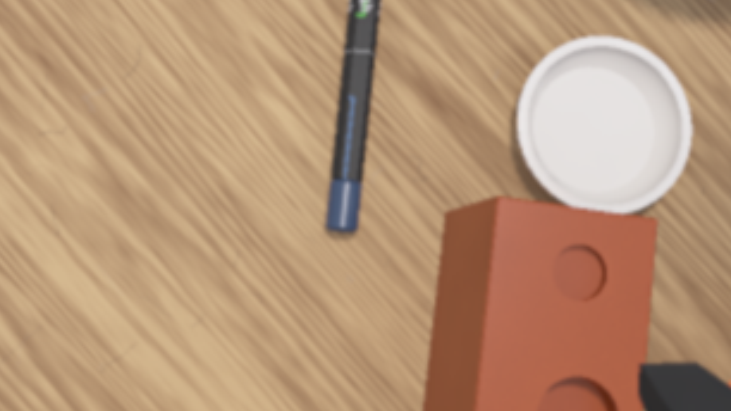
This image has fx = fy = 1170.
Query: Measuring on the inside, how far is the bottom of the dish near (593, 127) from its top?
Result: 1.0 cm.
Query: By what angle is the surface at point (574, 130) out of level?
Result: 0 degrees.
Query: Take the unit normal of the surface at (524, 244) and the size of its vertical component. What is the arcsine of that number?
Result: 90 degrees.
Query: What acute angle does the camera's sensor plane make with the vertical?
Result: 81 degrees.
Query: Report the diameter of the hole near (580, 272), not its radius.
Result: 1.3 cm.
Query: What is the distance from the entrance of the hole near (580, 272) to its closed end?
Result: 0.4 cm.
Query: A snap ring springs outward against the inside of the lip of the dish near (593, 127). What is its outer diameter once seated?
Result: 4.5 cm.
